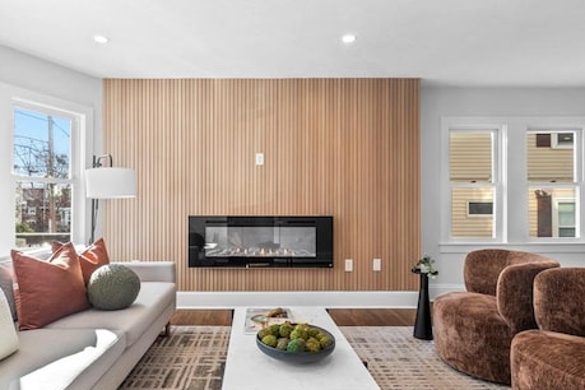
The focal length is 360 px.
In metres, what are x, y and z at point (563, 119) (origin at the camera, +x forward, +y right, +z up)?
(4.51, 3.09, 0.86)

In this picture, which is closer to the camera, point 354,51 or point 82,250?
point 82,250

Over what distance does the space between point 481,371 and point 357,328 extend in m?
1.07

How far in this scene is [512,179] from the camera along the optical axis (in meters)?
4.40

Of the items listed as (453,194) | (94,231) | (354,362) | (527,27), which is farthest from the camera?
(453,194)

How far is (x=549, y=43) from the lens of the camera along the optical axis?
3.24 m

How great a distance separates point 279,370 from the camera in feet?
5.08

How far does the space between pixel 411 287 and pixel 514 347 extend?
80.0 inches

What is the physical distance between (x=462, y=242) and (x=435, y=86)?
180cm

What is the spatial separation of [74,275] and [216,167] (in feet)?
6.39

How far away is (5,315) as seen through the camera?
1.40 m

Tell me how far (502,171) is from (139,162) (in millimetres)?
4122

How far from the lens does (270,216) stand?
379cm

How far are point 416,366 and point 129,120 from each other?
3.44 meters

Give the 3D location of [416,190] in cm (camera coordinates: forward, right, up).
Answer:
(397, 129, 4)

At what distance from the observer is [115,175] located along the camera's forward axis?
286cm

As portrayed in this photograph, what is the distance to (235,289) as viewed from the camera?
3.72 m

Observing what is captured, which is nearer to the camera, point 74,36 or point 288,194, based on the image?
point 74,36

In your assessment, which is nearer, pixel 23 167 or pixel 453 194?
pixel 23 167

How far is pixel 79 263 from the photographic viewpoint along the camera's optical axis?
2185mm

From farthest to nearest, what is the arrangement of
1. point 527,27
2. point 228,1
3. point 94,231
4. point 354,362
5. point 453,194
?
point 453,194, point 94,231, point 527,27, point 228,1, point 354,362

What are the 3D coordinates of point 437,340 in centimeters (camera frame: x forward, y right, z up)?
(257, 100, -102)

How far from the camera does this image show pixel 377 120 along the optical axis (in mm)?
3934
